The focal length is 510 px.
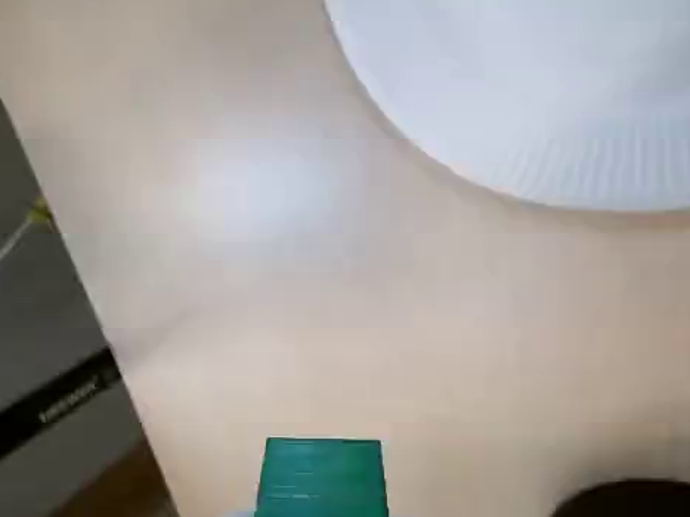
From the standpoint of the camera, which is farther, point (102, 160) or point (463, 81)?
point (102, 160)

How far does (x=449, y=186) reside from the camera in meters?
0.218

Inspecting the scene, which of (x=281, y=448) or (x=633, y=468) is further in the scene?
(x=633, y=468)

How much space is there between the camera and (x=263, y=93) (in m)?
0.242

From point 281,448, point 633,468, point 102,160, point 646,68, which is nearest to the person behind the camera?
point 281,448

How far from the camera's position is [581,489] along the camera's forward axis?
24.9 centimetres

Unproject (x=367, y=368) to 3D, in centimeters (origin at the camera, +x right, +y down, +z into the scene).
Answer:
(1.2, 5.9, 27.5)

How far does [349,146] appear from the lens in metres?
0.232

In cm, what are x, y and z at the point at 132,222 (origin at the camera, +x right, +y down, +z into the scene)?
(-13.5, -2.4, 31.3)

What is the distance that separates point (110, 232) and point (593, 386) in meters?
0.284

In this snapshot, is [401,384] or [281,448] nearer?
[281,448]

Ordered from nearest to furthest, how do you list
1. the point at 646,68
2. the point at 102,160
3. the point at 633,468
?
the point at 646,68
the point at 633,468
the point at 102,160

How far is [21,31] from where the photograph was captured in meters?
0.293

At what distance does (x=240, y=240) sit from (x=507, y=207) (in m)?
0.137

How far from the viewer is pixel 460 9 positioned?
189 mm

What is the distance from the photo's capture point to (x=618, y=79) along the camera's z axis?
178 mm

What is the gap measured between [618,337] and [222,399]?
0.235m

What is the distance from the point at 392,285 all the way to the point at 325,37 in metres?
0.110

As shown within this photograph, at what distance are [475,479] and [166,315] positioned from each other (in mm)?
212

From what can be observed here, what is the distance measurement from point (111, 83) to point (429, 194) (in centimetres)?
18.6

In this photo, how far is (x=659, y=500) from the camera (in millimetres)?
218

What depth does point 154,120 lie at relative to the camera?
0.276 meters

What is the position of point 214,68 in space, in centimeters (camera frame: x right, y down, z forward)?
(-6.2, -9.0, 24.8)
